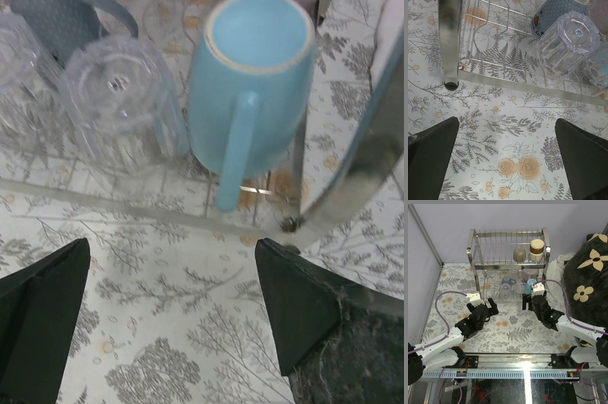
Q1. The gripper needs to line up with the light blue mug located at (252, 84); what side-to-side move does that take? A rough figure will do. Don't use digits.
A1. right by four centimetres

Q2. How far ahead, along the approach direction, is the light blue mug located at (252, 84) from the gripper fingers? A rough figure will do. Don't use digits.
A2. seven centimetres

